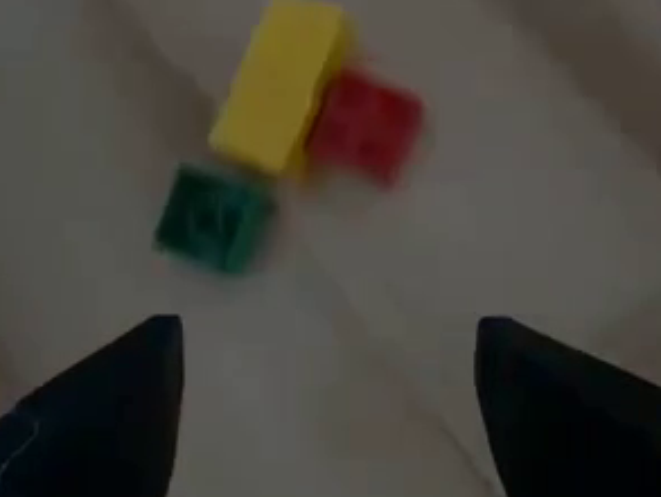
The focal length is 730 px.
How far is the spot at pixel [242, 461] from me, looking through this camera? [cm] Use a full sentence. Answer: The camera sees the spot at pixel [242, 461] at a depth of 27.4 cm.
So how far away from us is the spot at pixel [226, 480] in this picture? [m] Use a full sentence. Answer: The z-distance from the camera to the spot at pixel [226, 480] is 0.274 m.
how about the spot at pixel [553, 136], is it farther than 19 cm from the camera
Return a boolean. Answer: true
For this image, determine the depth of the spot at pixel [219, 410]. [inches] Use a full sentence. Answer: From the viewpoint of this photo, the spot at pixel [219, 410] is 10.9 in away.
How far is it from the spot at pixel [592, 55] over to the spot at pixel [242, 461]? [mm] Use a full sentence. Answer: The real-world distance between the spot at pixel [592, 55] and the spot at pixel [242, 461] is approximately 195 mm.
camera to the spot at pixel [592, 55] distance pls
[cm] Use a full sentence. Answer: Looking through the camera, the spot at pixel [592, 55] is about 26.9 cm away.
